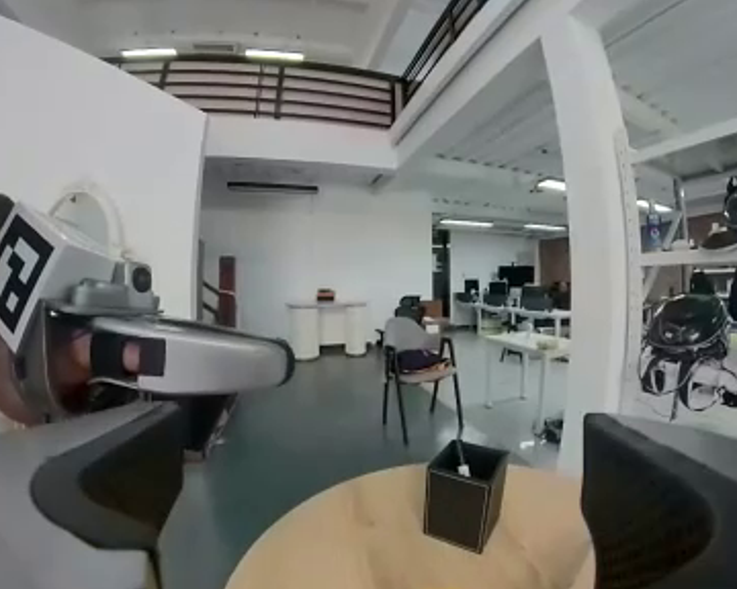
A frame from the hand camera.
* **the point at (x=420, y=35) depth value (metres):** 4.32
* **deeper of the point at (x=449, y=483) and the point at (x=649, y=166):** point at (x=649, y=166)
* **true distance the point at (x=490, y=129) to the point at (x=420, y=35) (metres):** 3.21
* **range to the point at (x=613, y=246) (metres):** 1.06
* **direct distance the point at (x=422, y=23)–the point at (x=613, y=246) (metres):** 5.27
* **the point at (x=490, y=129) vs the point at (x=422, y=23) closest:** point at (x=490, y=129)
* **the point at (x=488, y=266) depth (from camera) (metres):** 5.82
